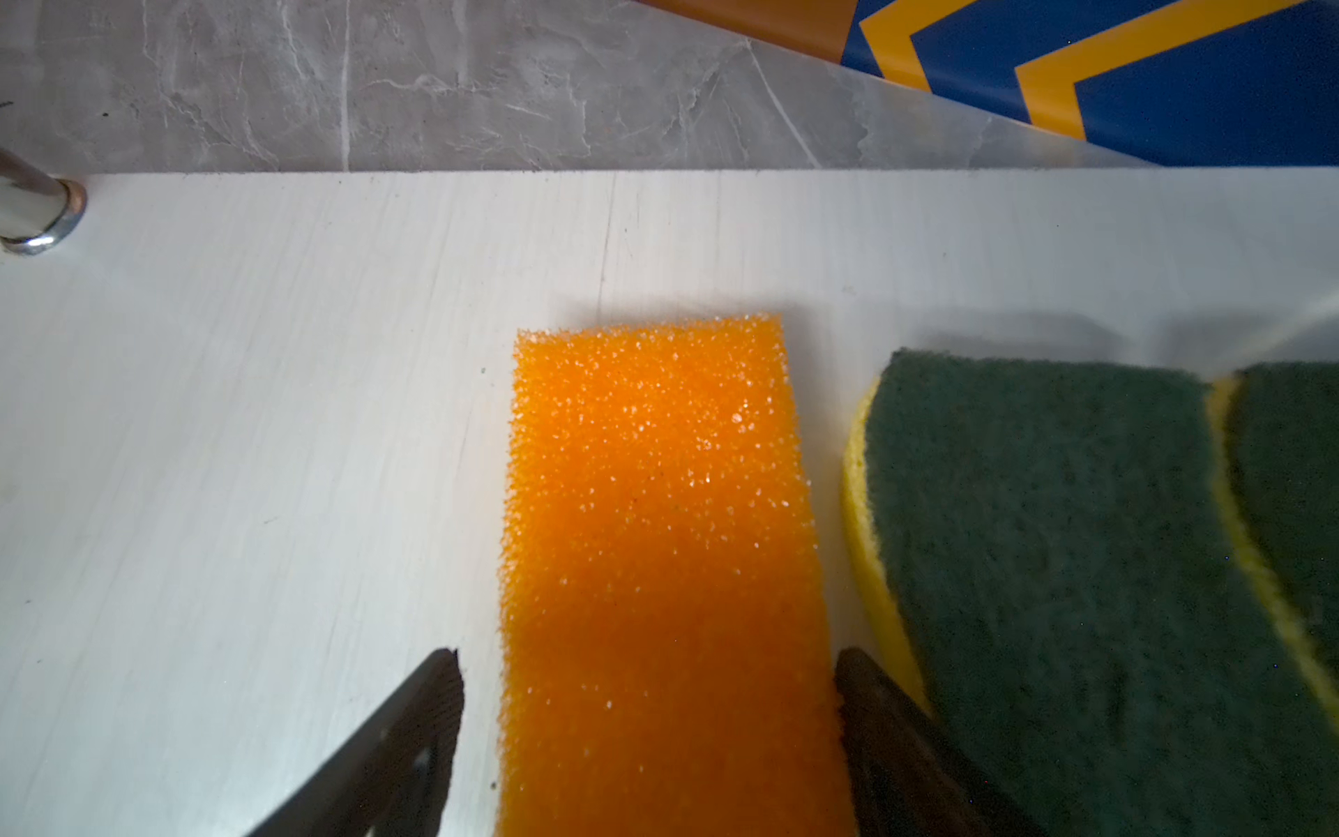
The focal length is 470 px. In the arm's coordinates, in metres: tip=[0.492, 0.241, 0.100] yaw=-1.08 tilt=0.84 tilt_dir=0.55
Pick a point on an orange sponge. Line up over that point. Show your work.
Orange sponge: at (671, 725)
Going straight down, the gripper lands at: (659, 678)
Gap right in the image ≈ 0.002 m
Gap up in the image ≈ -0.007 m
Image right, in the arm's axes = (cos(yaw), sin(yaw)) = (cos(-1.08), sin(-1.08)) = (0.471, -0.882)
Image up, in the arm's axes = (-sin(yaw), cos(yaw)) = (0.882, 0.471)
Move = gap right * image right + gap up * image up = 0.002 * (0.471, -0.882) + (-0.007) * (0.882, 0.471) = (-0.005, -0.005) m
Target = tip + move = (0.492, 0.241) + (-0.005, -0.005) = (0.487, 0.236) m
Distance to move = sqrt((-0.005)^2 + (-0.005)^2) = 0.007 m
Lined up before the move (within 0.02 m)? 0.007 < 0.02, so yes
